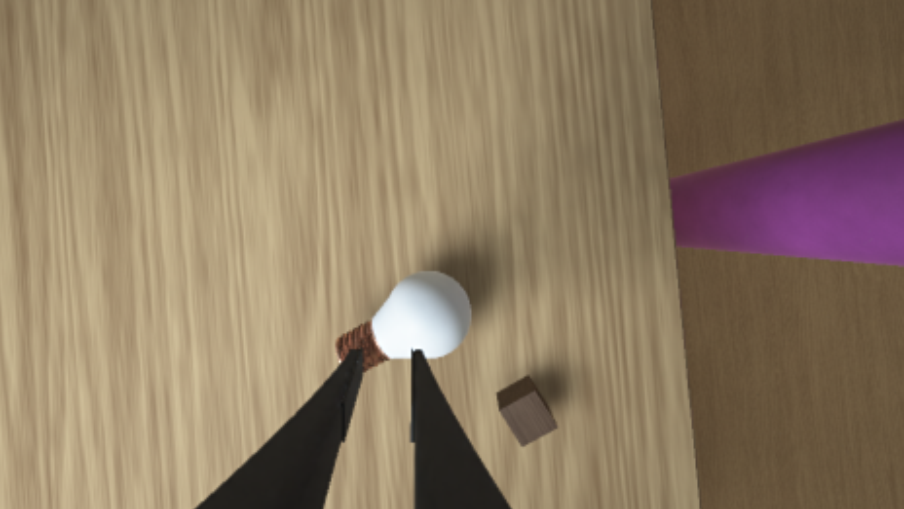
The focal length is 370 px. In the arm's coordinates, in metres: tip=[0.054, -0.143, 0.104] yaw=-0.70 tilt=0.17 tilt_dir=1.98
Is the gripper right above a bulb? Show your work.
Bulb: pixel (412, 322)
Going straight down, the gripper lands at: (402, 336)
Offset right in the image ~ 0.005 m
Offset up in the image ~ 0.008 m
Image right, in the arm's axes = (cos(yaw), sin(yaw)) = (cos(-0.70), sin(-0.70)) = (0.765, -0.644)
Image up, in the arm's axes = (-sin(yaw), cos(yaw)) = (0.644, 0.765)
Move = offset right * image right + offset up * image up = 0.005 * (0.765, -0.644) + 0.008 * (0.644, 0.765) = (0.009, 0.003) m
Target = tip + move = (0.054, -0.143) + (0.009, 0.003) = (0.063, -0.140) m
Length of the move = sqrt(0.009**2 + 0.003**2) = 0.009 m
Lined up (within 0.02 m)? 0.009 < 0.02, so yes
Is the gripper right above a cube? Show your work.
Cube: pixel (525, 410)
Going straight down, the gripper lands at: (402, 336)
Offset right in the image ~ 0.065 m
Offset up in the image ~ -0.045 m
Image right, in the arm's axes = (cos(yaw), sin(yaw)) = (cos(-0.70), sin(-0.70)) = (0.765, -0.644)
Image up, in the arm's axes = (-sin(yaw), cos(yaw)) = (0.644, 0.765)
Move = offset right * image right + offset up * image up = 0.065 * (0.765, -0.644) + (-0.045) * (0.644, 0.765) = (0.021, -0.076) m
Target = tip + move = (0.054, -0.143) + (0.021, -0.076) = (0.075, -0.219) m
Length of the move = sqrt(0.021**2 + (-0.076)**2) = 0.079 m
Lined up (within 0.02 m)? 0.079 >= 0.02, so no
